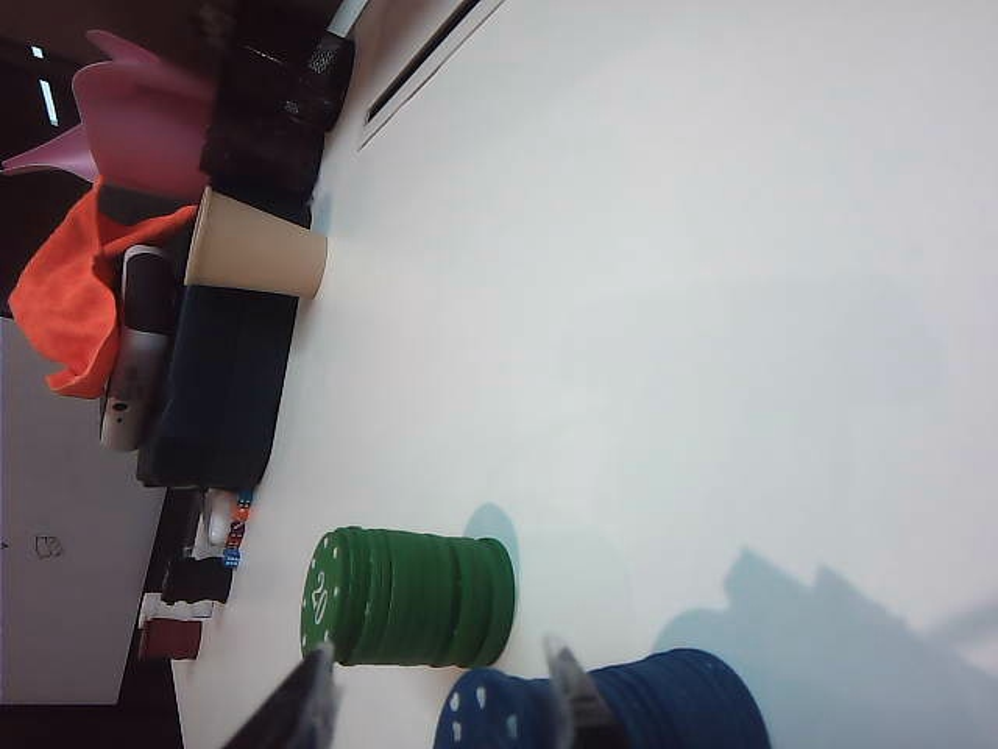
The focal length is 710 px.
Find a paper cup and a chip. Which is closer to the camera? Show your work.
Paper cup: at (258, 252), depth ≈ 52.5 cm
Chip: at (485, 720), depth ≈ 11.9 cm
Compare the depths: 11.9 < 52.5
Closer: chip
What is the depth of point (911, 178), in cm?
12.7
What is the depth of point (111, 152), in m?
0.675
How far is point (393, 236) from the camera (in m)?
0.406
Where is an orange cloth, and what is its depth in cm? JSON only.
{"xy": [78, 312], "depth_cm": 60.4}
